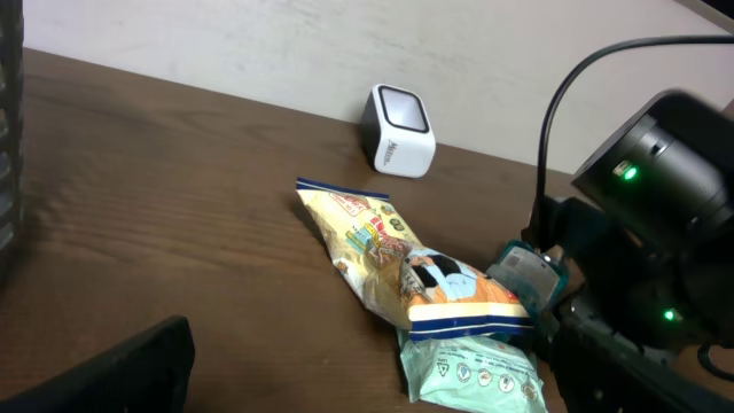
The camera's distance to the spot at pixel (271, 316) comes out to 27.9 centimetres.
Along the camera's viewing axis, the spot at pixel (643, 287) is 22.4 centimetres out.
Looking through the camera, the spot at pixel (533, 318) is about 29.8 centimetres away.
Of the spot at pixel (204, 90) and the spot at pixel (695, 371), the one farther from the camera is the spot at pixel (204, 90).
The camera sees the spot at pixel (106, 48) at a depth of 47.7 centimetres.
